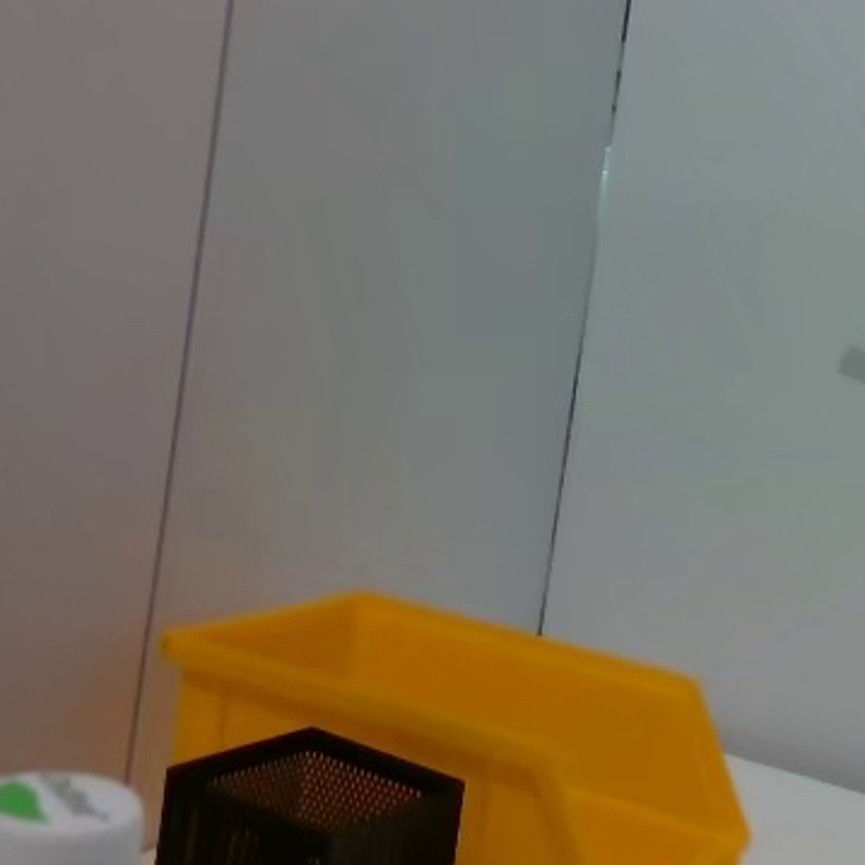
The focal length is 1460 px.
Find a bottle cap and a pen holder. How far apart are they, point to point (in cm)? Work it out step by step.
Bottle cap: at (51, 827), depth ≈ 25.8 cm
Pen holder: at (299, 827), depth ≈ 45.2 cm
Gap across the image ≈ 6.4 cm
Depth gap = 45.2 - 25.8 = 19.4 cm
Distance = sqrt(gap across the image^2 + depth gap^2) = sqrt(6.4^2 + 19.4^2) = 20.4 cm
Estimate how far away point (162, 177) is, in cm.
61.2
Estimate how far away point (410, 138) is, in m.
0.774
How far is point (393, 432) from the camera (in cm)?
80.1
